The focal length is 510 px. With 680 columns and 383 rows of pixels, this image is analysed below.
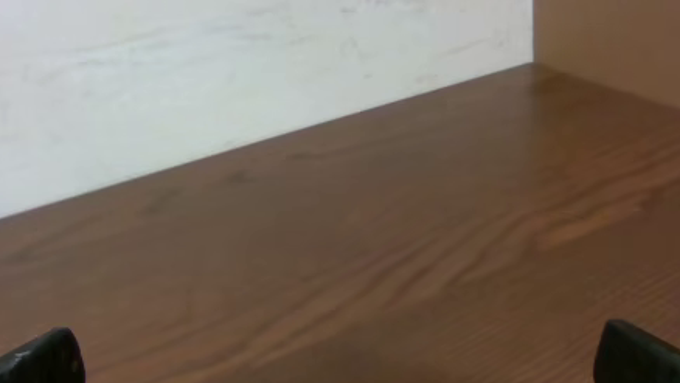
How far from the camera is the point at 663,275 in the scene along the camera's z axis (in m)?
0.34

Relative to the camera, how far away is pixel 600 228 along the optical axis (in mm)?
388

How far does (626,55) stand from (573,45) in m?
0.08

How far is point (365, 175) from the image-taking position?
1.682 ft

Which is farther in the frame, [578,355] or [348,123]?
[348,123]

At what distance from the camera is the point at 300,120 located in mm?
635

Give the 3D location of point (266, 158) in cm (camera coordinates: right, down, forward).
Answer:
(-8.6, -3.8, 58.4)

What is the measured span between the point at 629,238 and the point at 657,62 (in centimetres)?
28.0

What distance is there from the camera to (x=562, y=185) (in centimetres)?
44.7

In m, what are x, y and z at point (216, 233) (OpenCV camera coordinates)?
(-0.114, 0.039, 0.464)

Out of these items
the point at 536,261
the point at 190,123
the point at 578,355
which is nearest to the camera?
the point at 578,355

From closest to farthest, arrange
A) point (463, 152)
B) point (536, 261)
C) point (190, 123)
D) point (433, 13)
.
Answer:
point (536, 261), point (463, 152), point (190, 123), point (433, 13)

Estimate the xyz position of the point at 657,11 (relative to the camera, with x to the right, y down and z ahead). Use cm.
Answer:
(33.4, -18.9, 53.0)

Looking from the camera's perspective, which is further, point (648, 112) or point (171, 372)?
point (648, 112)

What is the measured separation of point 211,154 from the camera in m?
0.61

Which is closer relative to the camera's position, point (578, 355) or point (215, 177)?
point (578, 355)

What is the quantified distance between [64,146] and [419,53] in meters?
0.44

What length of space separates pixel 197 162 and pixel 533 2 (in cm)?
49.2

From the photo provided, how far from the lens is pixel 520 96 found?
0.63m

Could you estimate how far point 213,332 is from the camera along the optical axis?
0.35 metres

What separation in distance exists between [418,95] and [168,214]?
1.196 ft

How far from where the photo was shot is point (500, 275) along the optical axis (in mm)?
359

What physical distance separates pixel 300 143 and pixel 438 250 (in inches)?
10.42
